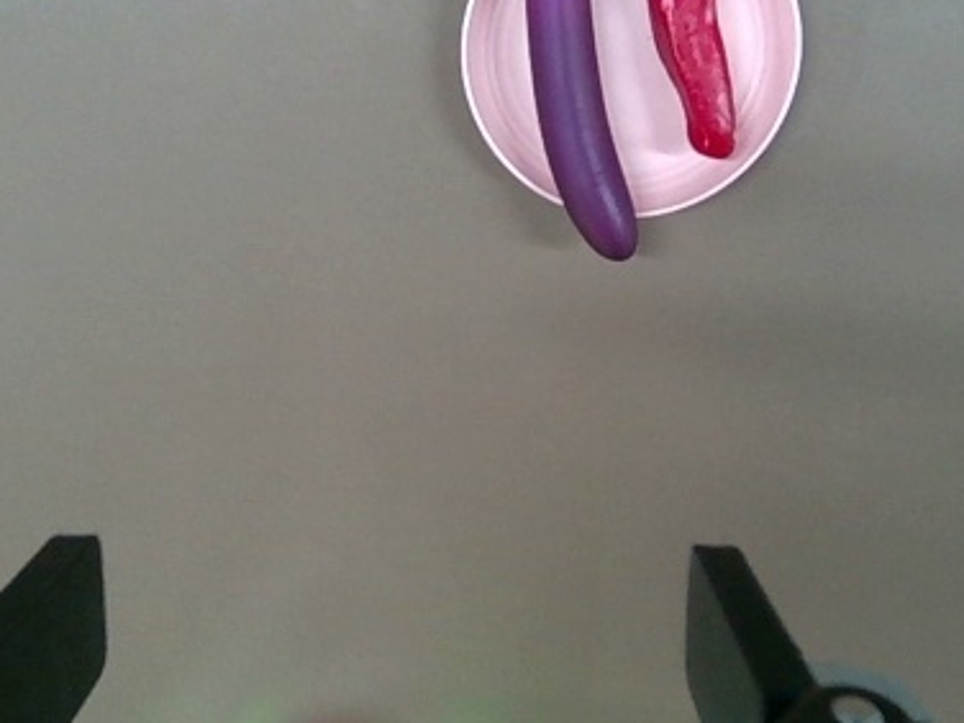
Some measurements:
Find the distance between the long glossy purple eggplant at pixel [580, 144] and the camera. 55.8 cm
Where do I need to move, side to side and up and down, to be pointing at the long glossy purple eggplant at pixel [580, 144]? right by 7.8 cm; up by 7.3 cm
